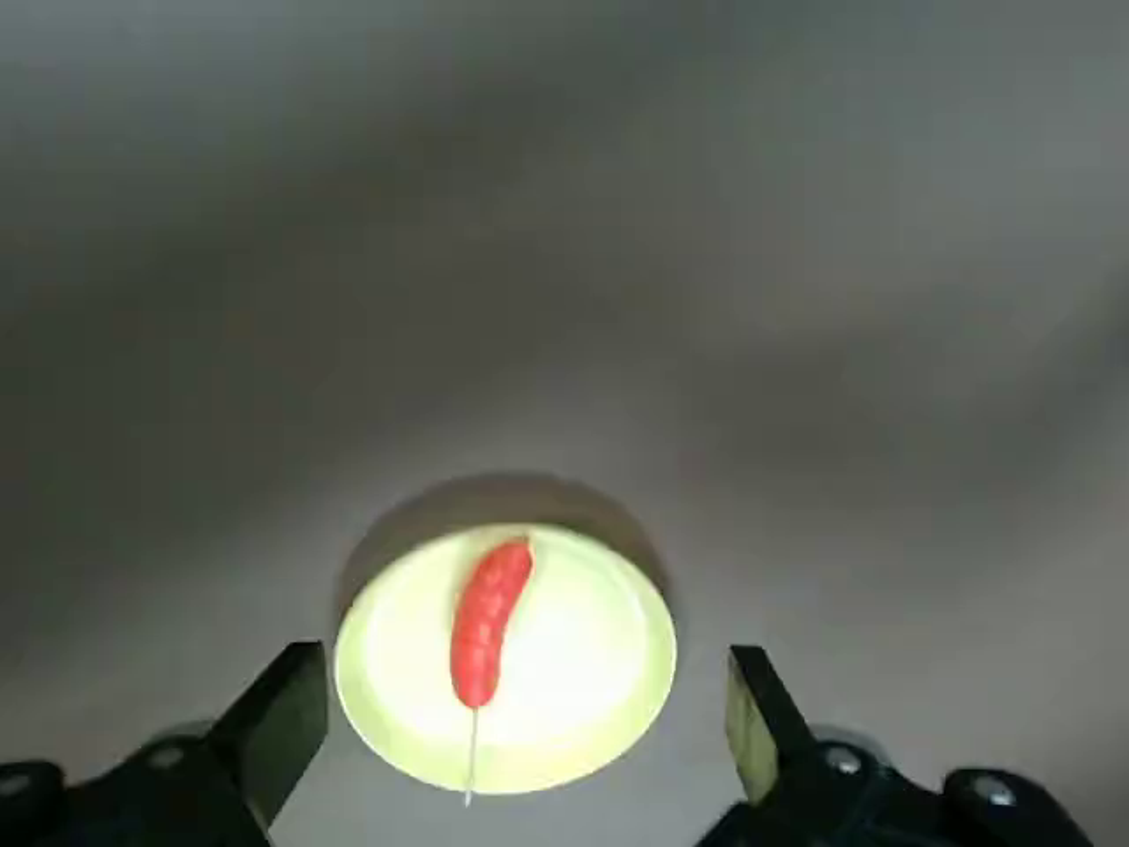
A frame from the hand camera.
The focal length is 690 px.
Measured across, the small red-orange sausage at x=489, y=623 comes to 2.9 centimeters.
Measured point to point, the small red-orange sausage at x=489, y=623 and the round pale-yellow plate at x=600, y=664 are 8.0 centimeters apart.
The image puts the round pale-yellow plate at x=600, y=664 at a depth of 40.8 centimeters.
